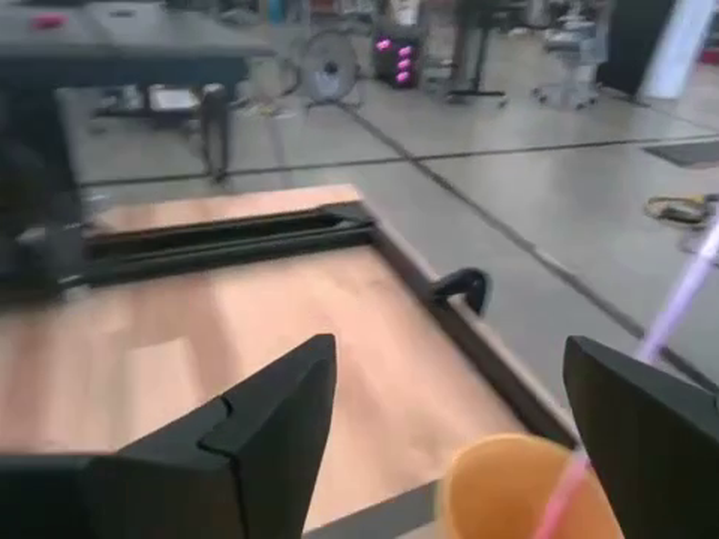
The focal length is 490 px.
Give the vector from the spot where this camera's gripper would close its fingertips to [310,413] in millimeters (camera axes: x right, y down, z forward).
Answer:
(-29, 7, -19)

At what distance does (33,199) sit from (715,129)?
524.6 cm

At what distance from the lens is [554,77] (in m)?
5.190

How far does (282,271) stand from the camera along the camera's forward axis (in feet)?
1.786

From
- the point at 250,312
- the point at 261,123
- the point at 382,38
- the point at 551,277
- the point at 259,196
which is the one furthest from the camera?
the point at 382,38

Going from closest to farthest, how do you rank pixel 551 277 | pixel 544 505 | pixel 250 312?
pixel 544 505, pixel 250 312, pixel 551 277

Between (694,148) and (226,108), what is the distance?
3.994 meters

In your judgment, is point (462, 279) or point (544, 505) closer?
point (544, 505)

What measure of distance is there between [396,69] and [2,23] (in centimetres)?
421.9

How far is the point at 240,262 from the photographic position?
0.552m

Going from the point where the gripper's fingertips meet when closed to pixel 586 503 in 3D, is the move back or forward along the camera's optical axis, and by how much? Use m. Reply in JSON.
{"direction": "forward", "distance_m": 0.108}

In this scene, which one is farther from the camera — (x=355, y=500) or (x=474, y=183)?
(x=474, y=183)

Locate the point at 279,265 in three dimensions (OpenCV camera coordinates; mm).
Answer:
(-87, -4, 553)

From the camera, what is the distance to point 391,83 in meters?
4.725

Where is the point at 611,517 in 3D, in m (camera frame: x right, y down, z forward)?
(0.111, 0.109, 0.204)

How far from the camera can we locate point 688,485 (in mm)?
63

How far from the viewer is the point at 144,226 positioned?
0.580 metres

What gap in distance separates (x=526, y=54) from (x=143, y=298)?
6.103m

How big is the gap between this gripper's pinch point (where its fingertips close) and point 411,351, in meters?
0.343

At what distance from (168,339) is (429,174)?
8.921 ft

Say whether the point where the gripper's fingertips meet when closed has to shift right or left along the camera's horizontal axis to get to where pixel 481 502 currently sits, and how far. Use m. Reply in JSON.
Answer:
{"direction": "right", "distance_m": 0.038}

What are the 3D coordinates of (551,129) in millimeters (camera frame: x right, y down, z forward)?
(1650, -1200, 4047)

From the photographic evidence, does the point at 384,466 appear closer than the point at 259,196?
Yes

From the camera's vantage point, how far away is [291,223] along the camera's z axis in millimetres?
606

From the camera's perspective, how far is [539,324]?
5.955 feet

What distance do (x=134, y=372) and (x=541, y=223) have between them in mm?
2448

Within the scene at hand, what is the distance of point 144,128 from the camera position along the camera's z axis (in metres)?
3.247
